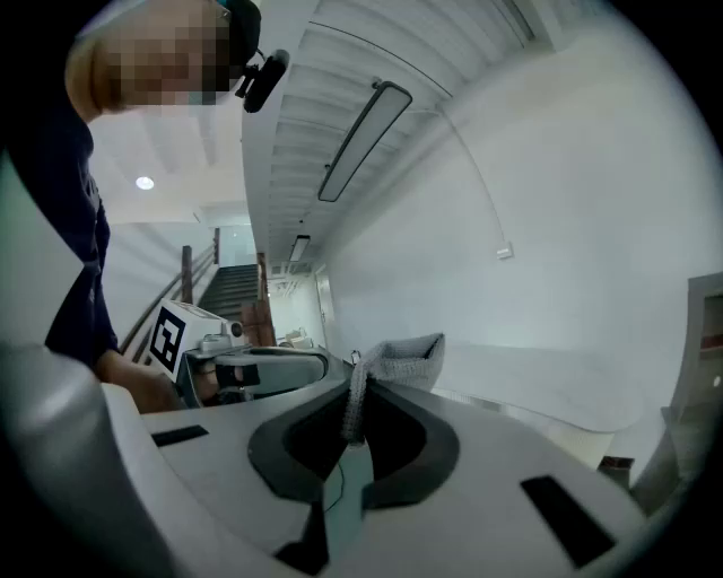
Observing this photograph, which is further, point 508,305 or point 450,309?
point 450,309

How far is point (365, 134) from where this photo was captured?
2.957 ft

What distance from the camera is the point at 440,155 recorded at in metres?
1.046

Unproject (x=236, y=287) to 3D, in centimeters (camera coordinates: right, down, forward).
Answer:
(-305.9, -9.7, 364.3)

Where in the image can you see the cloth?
(402, 357)

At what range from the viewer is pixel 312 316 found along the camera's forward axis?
4.906 m

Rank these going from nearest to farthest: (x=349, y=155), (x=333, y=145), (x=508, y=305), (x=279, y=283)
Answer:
(x=508, y=305) → (x=349, y=155) → (x=333, y=145) → (x=279, y=283)

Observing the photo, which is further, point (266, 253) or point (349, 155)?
point (266, 253)

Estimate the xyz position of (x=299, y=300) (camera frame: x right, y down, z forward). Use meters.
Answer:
(-1.878, 0.297, 5.045)

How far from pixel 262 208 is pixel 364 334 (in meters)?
2.170

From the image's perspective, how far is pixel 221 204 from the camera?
308.7cm

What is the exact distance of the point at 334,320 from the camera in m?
3.538

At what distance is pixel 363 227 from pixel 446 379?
6.426 feet

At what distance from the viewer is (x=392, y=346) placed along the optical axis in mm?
116

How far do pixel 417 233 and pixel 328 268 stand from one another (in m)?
2.441

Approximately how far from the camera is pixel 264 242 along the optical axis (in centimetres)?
258.6

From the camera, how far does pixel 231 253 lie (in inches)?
161.10

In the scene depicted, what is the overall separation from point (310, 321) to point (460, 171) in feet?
16.155
